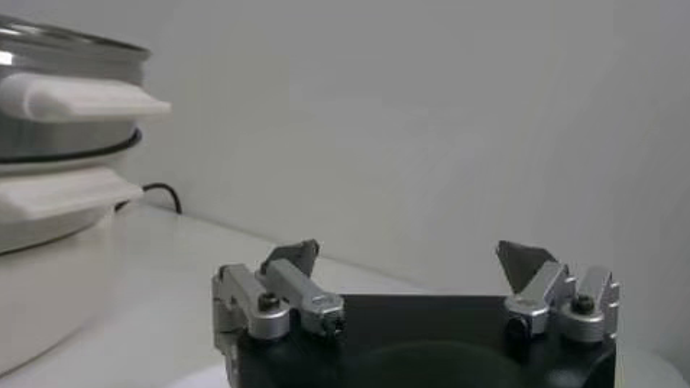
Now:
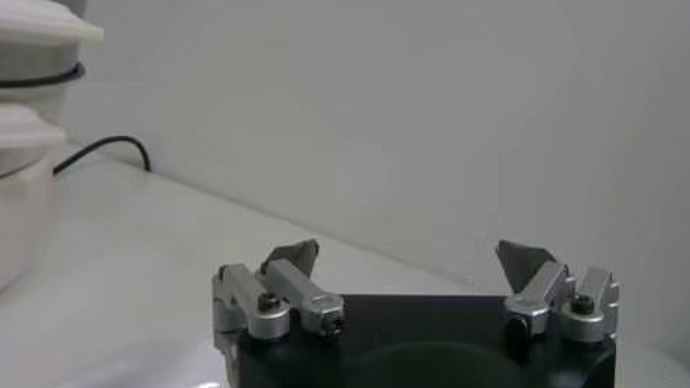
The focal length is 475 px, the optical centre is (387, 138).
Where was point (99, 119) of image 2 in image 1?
[132, 168]
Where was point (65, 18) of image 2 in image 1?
[141, 97]
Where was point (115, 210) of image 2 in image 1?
[157, 251]
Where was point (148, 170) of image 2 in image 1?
[179, 212]
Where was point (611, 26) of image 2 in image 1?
[588, 65]
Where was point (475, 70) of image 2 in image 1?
[472, 109]
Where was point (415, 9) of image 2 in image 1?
[416, 58]
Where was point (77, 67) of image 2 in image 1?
[136, 132]
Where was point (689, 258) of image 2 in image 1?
[674, 267]
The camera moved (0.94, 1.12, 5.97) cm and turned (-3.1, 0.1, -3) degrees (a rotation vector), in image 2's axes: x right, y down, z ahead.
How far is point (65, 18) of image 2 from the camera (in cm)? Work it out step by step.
Same point in image 1: (141, 97)
Lens distortion: small
With the camera's turn undone = (141, 97) rotated by (3.1, -0.1, 3) degrees = (141, 58)
Shift in x = 141 - 65 = 76 px
Pixels from centre = 141 - 387 = -246 px
Depth = (focal length × move right - pixels from centre × move ahead) / shift = (475 × 0.94 - (-246) × 5.97) / 76 = (446.5 - (-1468.62)) / 76 = 1915.12 / 76 = 25.2 cm
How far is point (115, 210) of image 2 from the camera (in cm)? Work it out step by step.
Same point in image 1: (157, 251)
Lens distortion: small
With the camera's turn undone = (157, 251) rotated by (3.1, -0.1, 3) degrees = (154, 212)
Shift in x = 154 - 115 = 39 px
Pixels from centre = 154 - 387 = -233 px
Depth = (focal length × move right - pixels from centre × move ahead) / shift = (475 × 0.94 - (-233) × 5.97) / 39 = (446.5 - (-1391.01)) / 39 = 1837.51 / 39 = 47.1 cm
